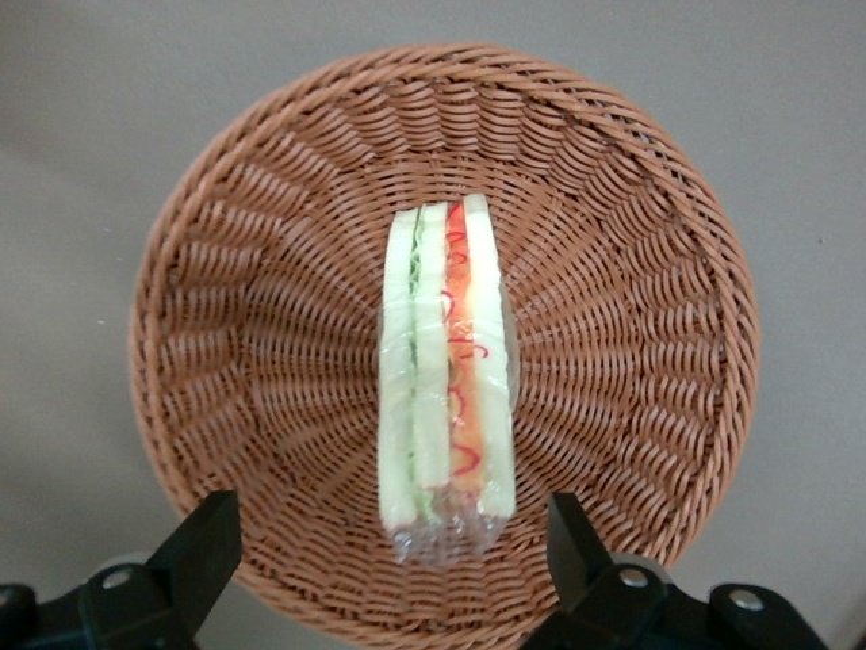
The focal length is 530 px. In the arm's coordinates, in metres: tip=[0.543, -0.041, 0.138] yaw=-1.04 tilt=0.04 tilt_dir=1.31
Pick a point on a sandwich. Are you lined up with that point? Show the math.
Sandwich: at (448, 379)
Where the gripper would land: (401, 481)
Error right in the picture ≈ 0.015 m
Error up in the picture ≈ 0.030 m
Picture right, in the arm's axes = (cos(yaw), sin(yaw)) = (cos(-1.04), sin(-1.04)) = (0.506, -0.862)
Picture up, in the arm's axes = (-sin(yaw), cos(yaw)) = (0.862, 0.506)
Move = error right × picture right + error up × picture up = 0.015 × (0.506, -0.862) + 0.030 × (0.862, 0.506) = (0.033, 0.002) m
New position = tip + move = (0.543, -0.041) + (0.033, 0.002) = (0.576, -0.039) m
Length of the move = √(0.033² + 0.002²) = 0.033 m
Lined up (within 0.02 m)? 0.033 ≥ 0.02, so no
